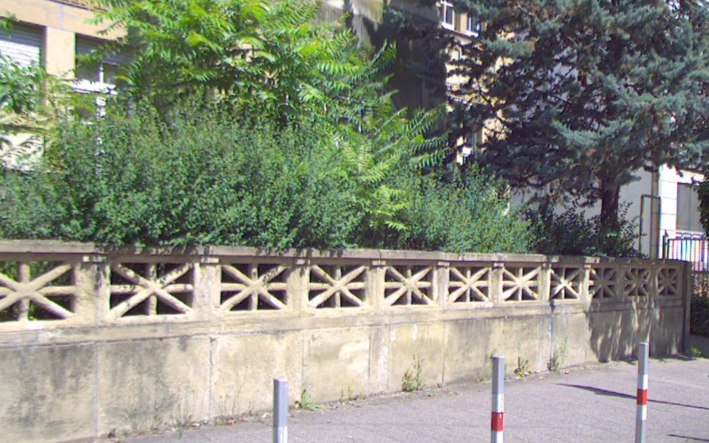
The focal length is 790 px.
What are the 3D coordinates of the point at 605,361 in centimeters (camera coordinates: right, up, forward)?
(329, -176, 1005)

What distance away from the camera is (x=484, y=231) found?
9169 mm

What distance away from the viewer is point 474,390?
7.96m

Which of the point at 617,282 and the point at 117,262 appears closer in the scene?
the point at 117,262

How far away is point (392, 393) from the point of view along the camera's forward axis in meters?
7.57

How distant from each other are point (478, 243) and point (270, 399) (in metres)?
3.59

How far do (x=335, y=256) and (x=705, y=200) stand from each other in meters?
9.78

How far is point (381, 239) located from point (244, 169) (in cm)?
184

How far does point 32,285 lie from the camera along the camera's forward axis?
554cm

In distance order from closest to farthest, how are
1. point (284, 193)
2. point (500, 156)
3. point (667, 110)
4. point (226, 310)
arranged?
point (226, 310) < point (284, 193) < point (667, 110) < point (500, 156)

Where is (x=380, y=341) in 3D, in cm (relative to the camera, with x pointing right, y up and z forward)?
(26, -112, 759)

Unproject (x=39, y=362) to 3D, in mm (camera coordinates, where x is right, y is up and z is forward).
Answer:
(-2134, -924, 5475)

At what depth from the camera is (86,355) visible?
18.8ft

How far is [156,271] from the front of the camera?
20.1ft

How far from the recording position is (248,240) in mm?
6734

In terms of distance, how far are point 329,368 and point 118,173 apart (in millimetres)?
2517

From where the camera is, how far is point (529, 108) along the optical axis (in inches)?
435

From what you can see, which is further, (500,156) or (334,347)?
(500,156)

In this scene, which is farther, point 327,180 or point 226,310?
point 327,180

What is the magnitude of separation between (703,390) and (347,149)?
15.1 ft

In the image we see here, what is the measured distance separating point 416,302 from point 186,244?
2.66m

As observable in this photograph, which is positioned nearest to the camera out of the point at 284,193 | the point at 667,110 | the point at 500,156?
the point at 284,193

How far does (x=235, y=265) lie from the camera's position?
685cm
